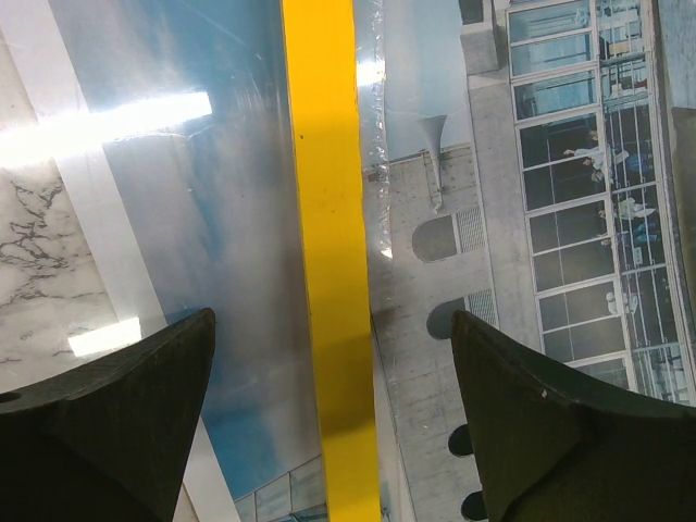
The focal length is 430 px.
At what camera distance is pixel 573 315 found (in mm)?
195

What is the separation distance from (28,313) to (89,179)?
0.167 ft

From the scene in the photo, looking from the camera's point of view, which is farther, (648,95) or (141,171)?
(648,95)

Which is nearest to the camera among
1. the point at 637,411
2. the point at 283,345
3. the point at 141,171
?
the point at 637,411

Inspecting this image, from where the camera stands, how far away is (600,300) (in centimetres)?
19.7

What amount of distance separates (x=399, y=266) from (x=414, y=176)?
0.115 feet

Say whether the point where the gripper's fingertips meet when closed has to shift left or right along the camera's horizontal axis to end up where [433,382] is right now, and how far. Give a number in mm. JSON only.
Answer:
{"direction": "right", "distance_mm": 42}

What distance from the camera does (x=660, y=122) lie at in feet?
0.60

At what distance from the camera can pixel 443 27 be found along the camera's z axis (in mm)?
152

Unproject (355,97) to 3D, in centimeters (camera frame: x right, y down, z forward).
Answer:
(0.1, -5.2, 13.1)

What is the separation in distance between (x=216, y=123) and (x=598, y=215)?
162 millimetres

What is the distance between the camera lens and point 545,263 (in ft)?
0.60

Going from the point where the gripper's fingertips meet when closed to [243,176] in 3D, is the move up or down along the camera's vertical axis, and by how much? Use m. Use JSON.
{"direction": "up", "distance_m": 0.050}

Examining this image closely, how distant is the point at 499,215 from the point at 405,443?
0.11 meters

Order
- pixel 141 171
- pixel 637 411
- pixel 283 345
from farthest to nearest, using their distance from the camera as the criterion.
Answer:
pixel 283 345
pixel 141 171
pixel 637 411

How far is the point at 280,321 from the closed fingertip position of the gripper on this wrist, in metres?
0.03

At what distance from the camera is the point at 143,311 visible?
15.2 centimetres

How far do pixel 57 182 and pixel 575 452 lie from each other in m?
0.16

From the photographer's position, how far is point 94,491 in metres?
0.08

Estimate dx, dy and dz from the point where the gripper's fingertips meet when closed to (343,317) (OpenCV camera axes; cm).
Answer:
(0.4, -0.1, -0.3)

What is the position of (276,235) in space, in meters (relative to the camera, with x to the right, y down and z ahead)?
(-0.028, -0.011, 0.157)

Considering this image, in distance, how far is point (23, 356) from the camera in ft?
0.48

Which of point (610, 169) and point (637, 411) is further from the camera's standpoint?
point (610, 169)

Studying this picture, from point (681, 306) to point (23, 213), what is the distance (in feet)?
0.93

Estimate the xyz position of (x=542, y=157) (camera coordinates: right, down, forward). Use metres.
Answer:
(0.077, -0.044, 0.171)

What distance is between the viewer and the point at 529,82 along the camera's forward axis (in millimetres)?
164
